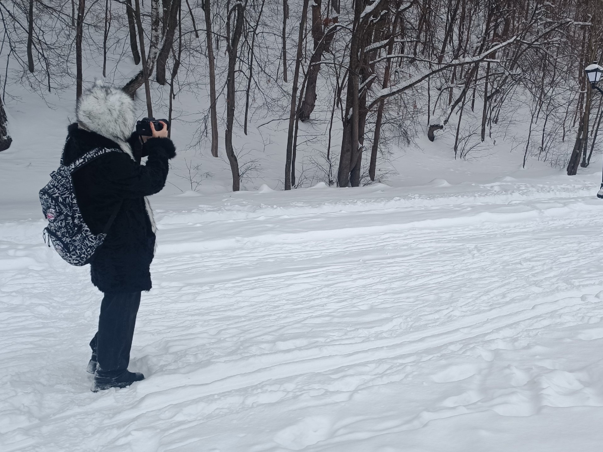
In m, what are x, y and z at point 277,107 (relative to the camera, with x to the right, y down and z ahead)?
(-1.08, -5.52, 23.77)

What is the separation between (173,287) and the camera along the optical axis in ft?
19.6

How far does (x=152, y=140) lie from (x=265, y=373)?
1.89 metres

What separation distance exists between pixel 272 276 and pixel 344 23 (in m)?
11.4

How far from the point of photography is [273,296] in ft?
18.6

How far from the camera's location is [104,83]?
135 inches

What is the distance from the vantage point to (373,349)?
4194mm

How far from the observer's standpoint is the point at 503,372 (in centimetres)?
353

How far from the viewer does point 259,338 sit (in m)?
4.53

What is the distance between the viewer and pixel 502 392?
10.6 ft

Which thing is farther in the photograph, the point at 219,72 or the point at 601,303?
the point at 219,72

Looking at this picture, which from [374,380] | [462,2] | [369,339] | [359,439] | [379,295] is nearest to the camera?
[359,439]

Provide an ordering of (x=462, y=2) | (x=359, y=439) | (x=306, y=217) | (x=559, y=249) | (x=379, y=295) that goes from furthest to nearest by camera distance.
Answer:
(x=462, y=2)
(x=306, y=217)
(x=559, y=249)
(x=379, y=295)
(x=359, y=439)

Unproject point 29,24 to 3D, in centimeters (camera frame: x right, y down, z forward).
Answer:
(-911, -677, 1768)

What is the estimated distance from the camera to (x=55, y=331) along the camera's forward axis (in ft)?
15.7

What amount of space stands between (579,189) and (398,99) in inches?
262

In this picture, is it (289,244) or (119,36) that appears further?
(119,36)

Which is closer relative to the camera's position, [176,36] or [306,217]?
[306,217]

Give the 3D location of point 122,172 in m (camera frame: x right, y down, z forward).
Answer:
(-1.12, -0.34, 3.29)

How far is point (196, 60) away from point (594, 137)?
19404 mm

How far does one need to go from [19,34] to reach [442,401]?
24578mm

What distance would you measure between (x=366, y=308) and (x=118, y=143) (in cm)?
295

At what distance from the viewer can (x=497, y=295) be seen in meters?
5.35
